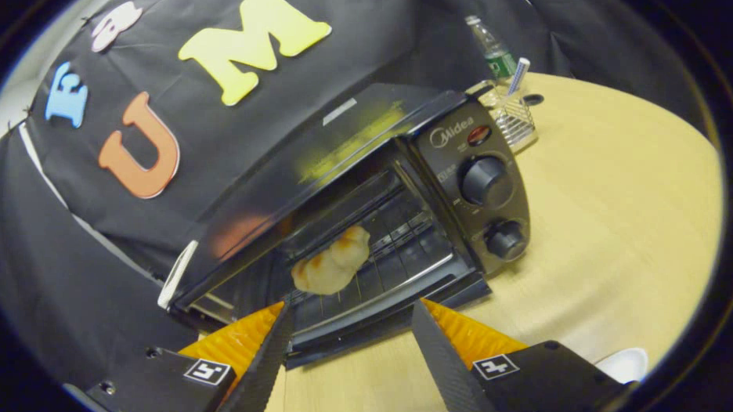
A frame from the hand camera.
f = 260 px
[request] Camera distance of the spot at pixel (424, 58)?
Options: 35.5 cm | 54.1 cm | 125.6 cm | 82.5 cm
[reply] 54.1 cm
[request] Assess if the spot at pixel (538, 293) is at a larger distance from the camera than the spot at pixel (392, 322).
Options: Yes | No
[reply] No
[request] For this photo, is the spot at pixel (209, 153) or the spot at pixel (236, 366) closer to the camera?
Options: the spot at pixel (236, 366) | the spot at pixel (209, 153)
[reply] the spot at pixel (236, 366)
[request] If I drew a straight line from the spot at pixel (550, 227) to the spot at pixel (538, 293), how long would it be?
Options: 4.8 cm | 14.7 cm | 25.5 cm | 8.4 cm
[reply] 8.4 cm
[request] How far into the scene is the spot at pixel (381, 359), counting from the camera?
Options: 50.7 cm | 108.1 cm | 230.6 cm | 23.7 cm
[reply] 23.7 cm
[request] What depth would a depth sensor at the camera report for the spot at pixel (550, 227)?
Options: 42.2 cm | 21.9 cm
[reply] 21.9 cm
